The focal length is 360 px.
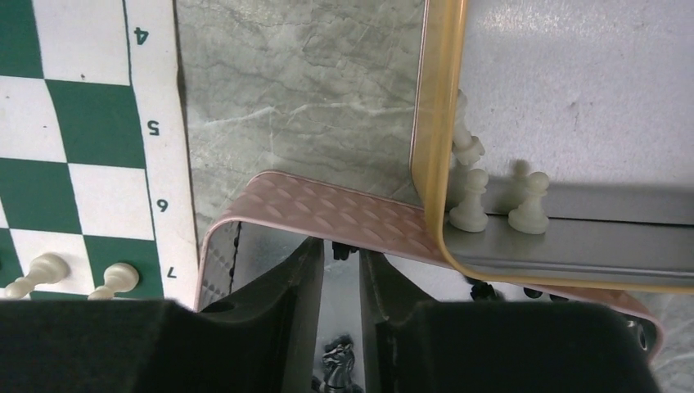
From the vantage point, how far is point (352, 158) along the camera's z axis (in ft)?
0.52

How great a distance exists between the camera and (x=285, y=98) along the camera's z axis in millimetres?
150

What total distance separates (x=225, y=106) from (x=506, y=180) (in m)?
0.13

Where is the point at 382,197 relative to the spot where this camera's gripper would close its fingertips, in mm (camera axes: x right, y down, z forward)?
(19, -17, 15)

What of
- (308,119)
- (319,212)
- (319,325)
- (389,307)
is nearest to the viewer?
(389,307)

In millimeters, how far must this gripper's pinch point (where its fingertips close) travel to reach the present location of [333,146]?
41

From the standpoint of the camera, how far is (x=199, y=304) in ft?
0.44

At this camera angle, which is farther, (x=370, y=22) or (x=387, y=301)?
(x=370, y=22)

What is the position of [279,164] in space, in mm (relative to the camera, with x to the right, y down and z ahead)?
(-33, -14, 160)

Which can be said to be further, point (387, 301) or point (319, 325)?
point (319, 325)

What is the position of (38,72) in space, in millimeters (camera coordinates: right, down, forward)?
(-132, -51, 147)

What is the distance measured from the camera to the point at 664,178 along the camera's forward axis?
0.15m

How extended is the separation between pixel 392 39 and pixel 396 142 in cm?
4.2

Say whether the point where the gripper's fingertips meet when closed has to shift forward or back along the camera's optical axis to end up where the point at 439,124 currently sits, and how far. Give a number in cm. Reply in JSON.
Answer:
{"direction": "back", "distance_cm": 4.9}

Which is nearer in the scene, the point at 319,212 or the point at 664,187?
the point at 319,212

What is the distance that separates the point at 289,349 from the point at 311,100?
108mm

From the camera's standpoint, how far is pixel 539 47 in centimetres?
13.7

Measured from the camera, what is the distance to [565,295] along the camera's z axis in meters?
0.12

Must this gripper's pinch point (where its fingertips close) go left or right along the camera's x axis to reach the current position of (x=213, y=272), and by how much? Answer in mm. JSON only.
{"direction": "left", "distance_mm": 50}

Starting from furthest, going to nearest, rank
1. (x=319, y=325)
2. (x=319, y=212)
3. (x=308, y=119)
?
(x=319, y=325) > (x=308, y=119) > (x=319, y=212)

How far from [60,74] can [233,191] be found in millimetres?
85

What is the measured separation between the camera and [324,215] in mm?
130

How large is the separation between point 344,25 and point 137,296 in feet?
0.56

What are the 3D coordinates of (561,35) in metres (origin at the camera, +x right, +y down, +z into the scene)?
(0.080, -0.061, 0.135)

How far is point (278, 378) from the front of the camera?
6.3 centimetres

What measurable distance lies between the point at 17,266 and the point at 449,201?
0.729 feet

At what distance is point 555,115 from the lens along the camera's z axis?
0.14m
